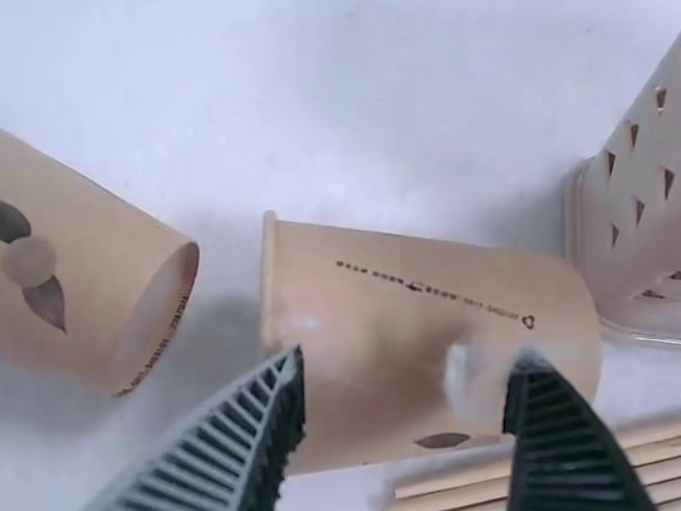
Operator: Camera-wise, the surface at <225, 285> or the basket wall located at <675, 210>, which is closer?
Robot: The basket wall located at <675, 210>
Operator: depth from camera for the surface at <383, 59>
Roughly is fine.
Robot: 236 millimetres
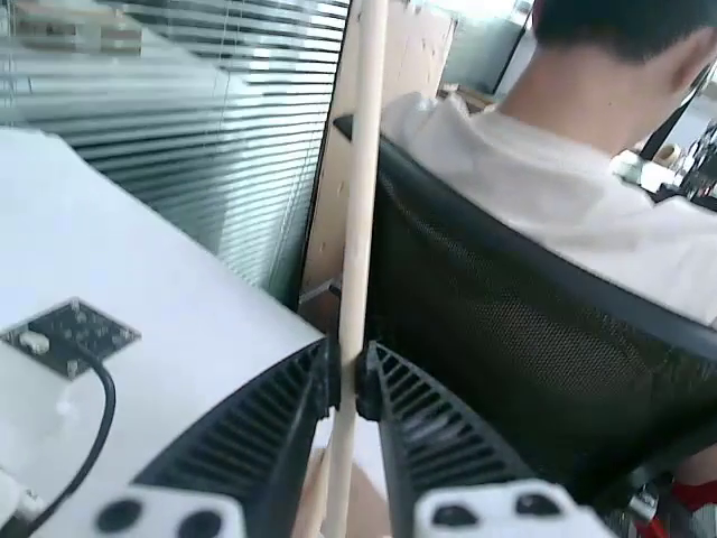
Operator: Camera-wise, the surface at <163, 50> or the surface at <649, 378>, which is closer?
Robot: The surface at <649, 378>
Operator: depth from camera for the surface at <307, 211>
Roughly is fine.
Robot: 1242 millimetres
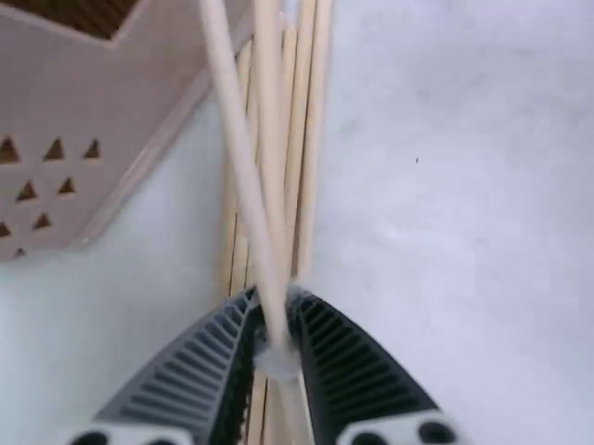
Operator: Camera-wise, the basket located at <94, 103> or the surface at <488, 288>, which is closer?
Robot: The basket located at <94, 103>
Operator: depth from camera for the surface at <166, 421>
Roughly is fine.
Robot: 79 millimetres
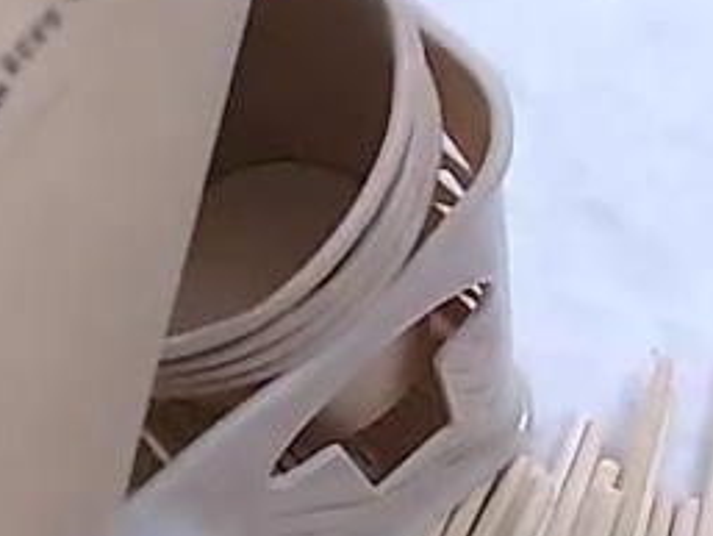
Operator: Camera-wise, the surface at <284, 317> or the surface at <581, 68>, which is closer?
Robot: The surface at <284, 317>
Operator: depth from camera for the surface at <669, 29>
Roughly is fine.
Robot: 369 millimetres
